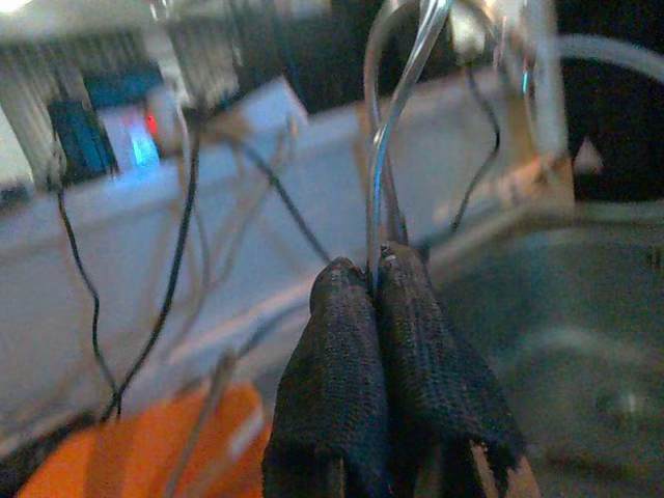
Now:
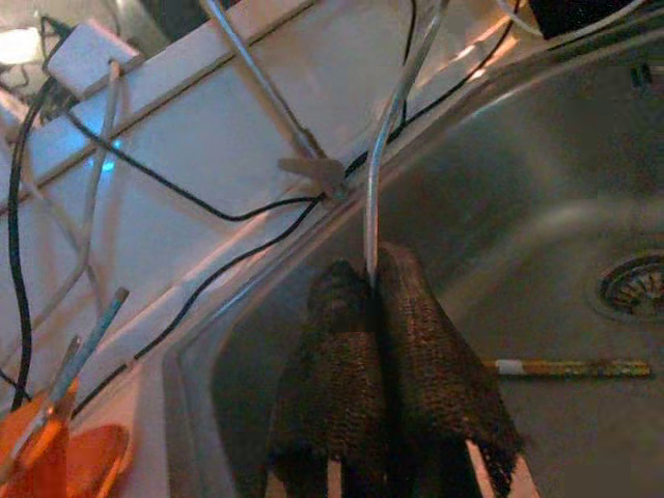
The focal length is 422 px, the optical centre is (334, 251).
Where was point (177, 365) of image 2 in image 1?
hidden
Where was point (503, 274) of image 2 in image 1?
[520, 365]
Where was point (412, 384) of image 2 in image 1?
on the gripper
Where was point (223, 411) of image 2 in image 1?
hidden
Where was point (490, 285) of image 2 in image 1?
[510, 372]
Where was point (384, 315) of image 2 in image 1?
on the gripper
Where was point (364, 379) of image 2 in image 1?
on the gripper
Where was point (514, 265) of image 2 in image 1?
[529, 360]
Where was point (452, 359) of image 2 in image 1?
on the gripper
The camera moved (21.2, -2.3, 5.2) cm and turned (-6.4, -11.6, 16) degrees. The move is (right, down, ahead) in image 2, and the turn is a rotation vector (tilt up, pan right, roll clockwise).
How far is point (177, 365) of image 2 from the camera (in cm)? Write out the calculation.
In image 1: hidden, so can't triangulate
Estimated depth ≈ 38.3 cm
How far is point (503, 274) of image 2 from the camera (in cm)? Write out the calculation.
In image 1: (520, 365)
Lens distortion: small
With the camera's turn undone = (520, 365) rotated by (6.4, 11.6, -16) degrees = (650, 254)
Shift in x = 650 - 503 = 147 px
Pixels from centre = 650 - 334 = 316 px
Depth = (focal length × move right - pixels from centre × move ahead) / shift = (422 × 21.2 - 316 × 5.2) / 147 = (8946.4 - 1643.2) / 147 = 7303.2 / 147 = 49.7 cm
